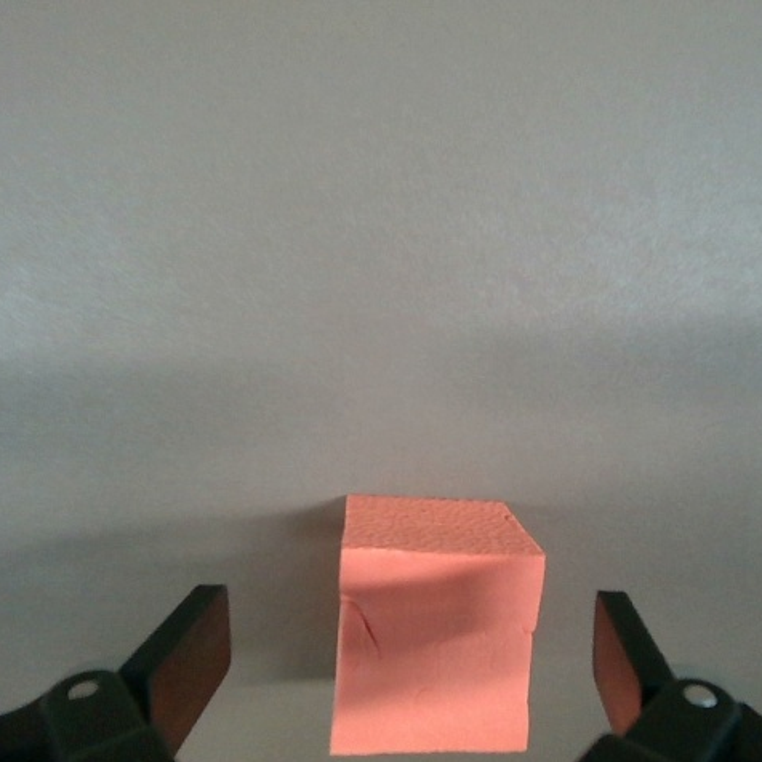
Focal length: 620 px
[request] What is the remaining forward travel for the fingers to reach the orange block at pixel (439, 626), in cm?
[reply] 0.7 cm
